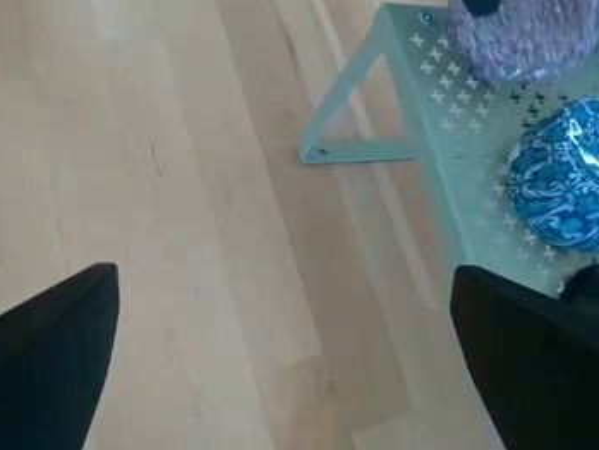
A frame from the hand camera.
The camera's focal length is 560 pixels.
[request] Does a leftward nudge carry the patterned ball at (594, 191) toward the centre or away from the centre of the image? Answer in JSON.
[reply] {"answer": "toward the centre"}
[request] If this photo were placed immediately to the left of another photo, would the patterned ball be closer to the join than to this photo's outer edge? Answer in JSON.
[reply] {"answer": "yes"}
